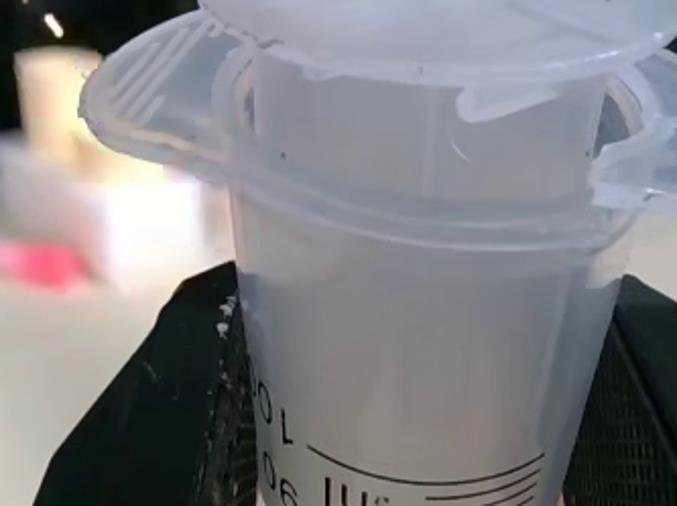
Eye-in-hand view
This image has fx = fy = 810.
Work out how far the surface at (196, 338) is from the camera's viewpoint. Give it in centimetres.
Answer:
7.5
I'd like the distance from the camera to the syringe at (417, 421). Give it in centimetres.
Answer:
7.1
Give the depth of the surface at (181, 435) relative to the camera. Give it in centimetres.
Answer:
6.4
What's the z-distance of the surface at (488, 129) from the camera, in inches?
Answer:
2.4
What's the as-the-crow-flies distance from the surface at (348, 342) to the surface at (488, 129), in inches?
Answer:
0.9
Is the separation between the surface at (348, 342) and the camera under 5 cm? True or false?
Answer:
false
